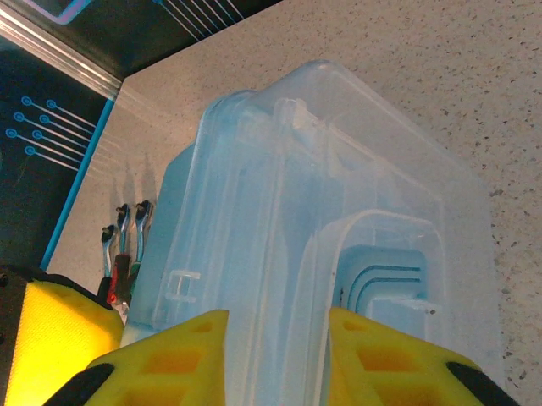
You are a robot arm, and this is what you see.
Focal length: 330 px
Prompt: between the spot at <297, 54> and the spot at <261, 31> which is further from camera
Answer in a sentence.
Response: The spot at <261, 31> is the farther one.

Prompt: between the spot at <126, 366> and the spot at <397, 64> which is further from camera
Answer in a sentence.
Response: The spot at <397, 64> is the farther one.

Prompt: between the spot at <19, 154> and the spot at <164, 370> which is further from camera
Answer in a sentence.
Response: The spot at <19, 154> is the farther one.

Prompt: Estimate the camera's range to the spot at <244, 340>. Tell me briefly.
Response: 3.8 inches, roughly.

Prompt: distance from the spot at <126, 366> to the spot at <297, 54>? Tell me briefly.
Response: ~15.1 inches

